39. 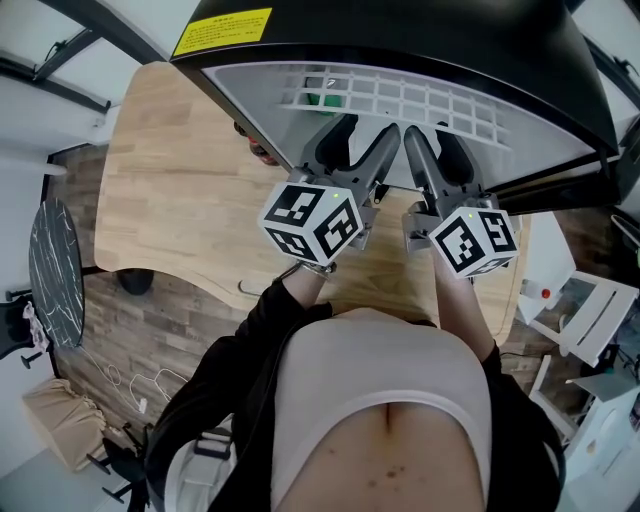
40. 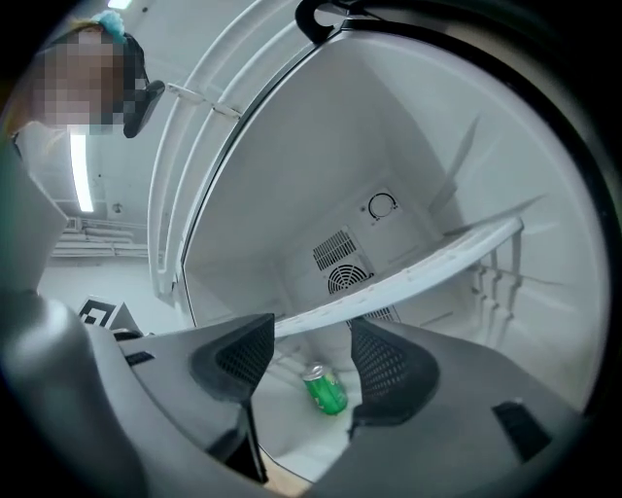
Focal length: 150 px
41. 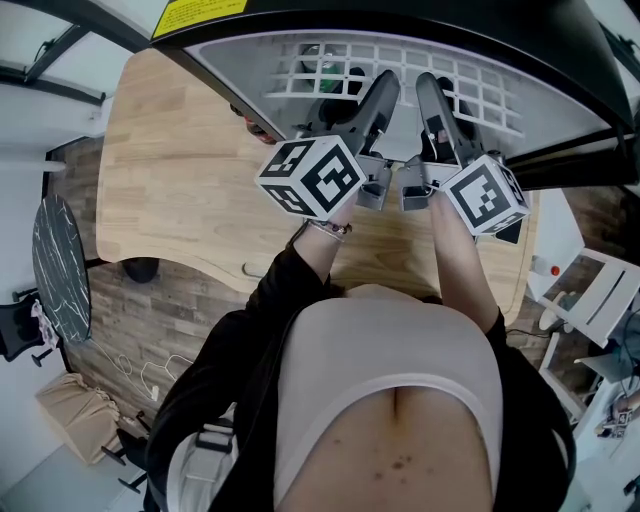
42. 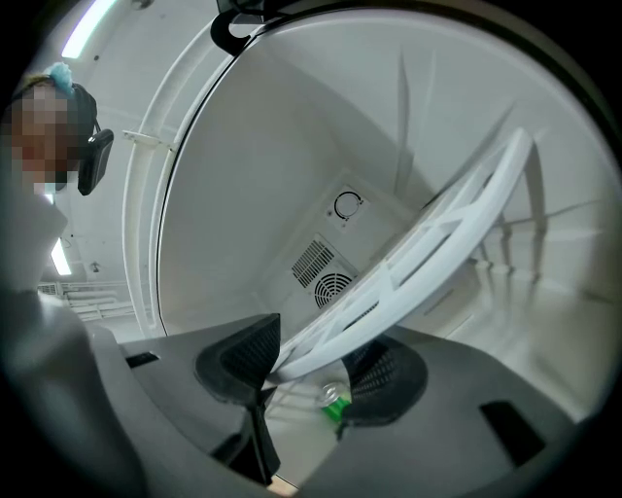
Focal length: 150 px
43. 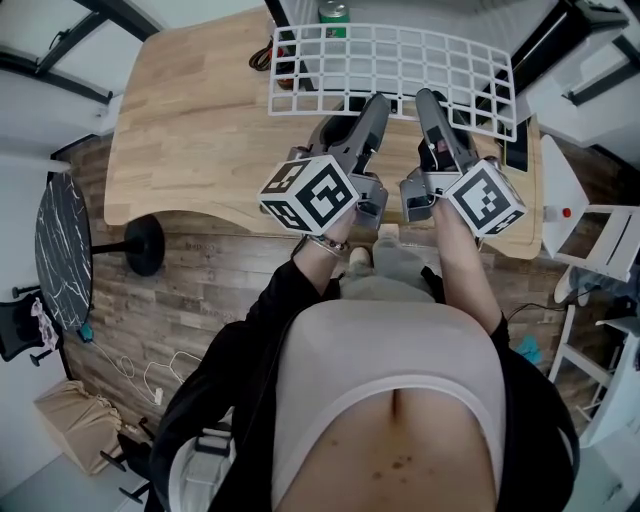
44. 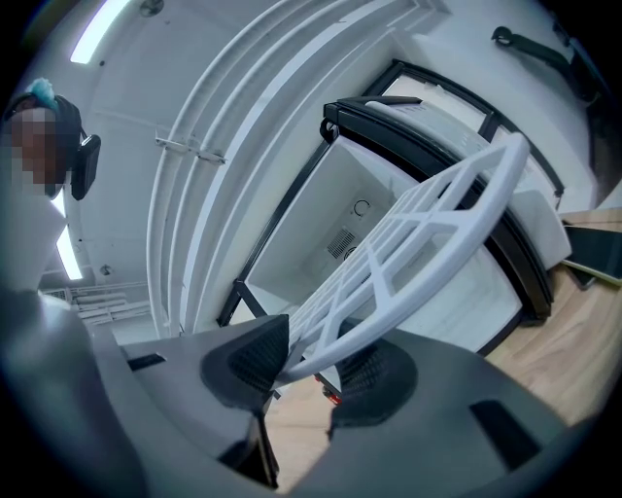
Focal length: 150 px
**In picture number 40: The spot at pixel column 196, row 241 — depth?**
~0.174m

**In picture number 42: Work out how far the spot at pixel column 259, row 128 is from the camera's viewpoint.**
~0.098m

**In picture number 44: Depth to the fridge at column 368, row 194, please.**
~0.372m

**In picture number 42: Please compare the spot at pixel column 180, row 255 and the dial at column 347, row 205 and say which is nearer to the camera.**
The spot at pixel column 180, row 255

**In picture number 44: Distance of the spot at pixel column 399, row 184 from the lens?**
~0.190m

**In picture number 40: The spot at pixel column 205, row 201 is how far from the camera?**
~0.133m

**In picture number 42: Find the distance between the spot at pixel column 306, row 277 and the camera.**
~0.261m

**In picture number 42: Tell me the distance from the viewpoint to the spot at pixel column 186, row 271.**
~0.148m

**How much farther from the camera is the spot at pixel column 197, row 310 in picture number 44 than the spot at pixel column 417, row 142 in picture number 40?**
1.456m

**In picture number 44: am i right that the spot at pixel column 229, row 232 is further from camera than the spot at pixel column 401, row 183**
Yes

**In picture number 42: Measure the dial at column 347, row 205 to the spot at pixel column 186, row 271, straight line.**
~0.245m

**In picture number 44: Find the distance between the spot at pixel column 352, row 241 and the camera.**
~0.408m

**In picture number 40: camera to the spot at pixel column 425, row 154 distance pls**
~0.086m

